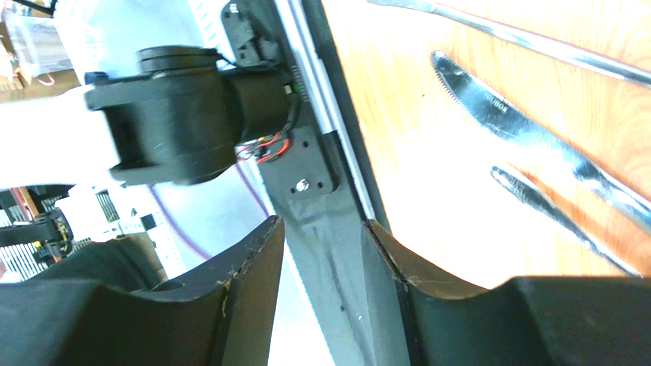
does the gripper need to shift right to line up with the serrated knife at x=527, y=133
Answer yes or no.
Yes.
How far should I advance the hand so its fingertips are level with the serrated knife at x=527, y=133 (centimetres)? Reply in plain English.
I'd say 6.4 centimetres.
